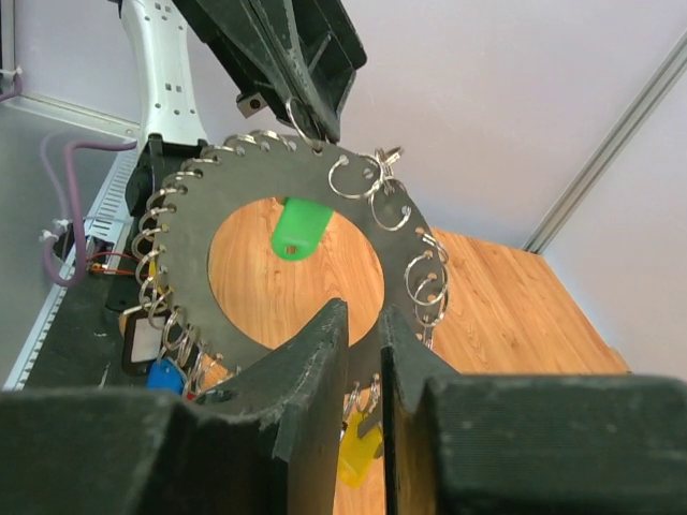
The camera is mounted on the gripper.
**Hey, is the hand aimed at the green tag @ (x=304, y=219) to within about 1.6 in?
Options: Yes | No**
Yes

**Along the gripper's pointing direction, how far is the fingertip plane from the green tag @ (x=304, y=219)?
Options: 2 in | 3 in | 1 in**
2 in

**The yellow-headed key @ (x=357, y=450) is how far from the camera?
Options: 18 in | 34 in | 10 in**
10 in

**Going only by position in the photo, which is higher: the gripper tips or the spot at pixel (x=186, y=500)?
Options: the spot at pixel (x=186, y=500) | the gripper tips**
the gripper tips

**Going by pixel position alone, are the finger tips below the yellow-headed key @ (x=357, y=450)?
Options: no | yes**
no

